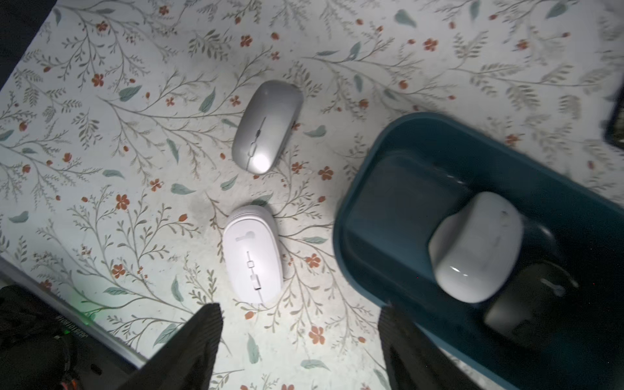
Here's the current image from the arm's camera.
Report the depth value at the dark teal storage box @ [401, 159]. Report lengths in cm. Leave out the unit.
25.5
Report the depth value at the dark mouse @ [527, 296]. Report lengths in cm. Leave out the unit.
20.4
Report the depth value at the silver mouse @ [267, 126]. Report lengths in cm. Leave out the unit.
24.4
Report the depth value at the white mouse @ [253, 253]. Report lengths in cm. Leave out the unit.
22.3
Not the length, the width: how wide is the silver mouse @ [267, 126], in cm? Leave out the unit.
5.9
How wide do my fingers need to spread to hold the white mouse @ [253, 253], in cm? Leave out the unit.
5.7
